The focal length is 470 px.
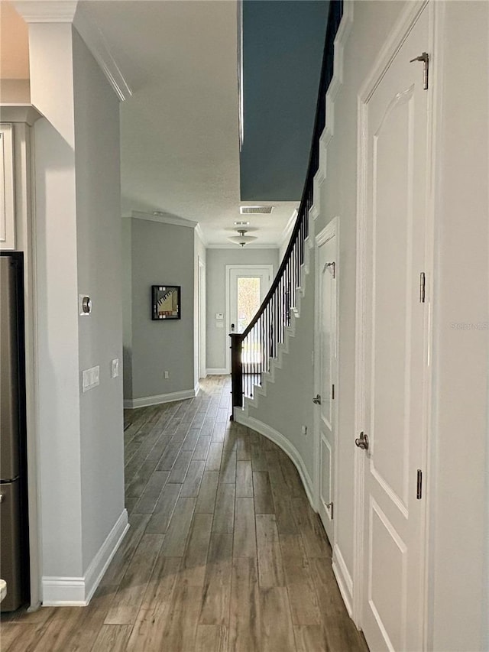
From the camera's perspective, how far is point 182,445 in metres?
5.23

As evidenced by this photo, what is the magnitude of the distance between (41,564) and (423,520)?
1.99m

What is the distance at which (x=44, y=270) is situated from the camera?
7.83 ft

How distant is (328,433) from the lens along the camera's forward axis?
3102 millimetres

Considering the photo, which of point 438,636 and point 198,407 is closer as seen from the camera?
point 438,636

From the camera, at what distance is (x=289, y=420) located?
16.0 feet

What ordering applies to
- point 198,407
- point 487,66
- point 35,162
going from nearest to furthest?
point 487,66 < point 35,162 < point 198,407

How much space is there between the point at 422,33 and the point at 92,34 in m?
1.83

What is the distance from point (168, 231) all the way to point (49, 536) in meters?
5.74

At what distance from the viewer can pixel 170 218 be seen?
24.4 feet

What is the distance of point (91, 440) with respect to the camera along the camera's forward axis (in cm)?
260

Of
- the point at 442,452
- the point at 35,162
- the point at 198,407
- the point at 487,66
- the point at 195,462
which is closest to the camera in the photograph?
the point at 487,66

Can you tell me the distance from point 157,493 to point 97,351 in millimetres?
1715

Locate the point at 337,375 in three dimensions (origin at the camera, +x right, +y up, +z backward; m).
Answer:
(0.54, -0.29, -2.72)

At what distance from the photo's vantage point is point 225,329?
35.1ft

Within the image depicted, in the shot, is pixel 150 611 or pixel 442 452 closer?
pixel 442 452

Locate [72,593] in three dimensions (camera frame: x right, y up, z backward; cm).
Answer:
(-89, -137, -242)

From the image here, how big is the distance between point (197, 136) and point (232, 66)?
1.15m

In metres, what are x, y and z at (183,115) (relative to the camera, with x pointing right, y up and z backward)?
(-0.46, 1.58, -3.54)

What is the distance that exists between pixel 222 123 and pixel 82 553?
10.2 feet

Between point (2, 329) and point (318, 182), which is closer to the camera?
point (2, 329)

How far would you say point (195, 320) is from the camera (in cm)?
836

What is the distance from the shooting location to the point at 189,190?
227 inches
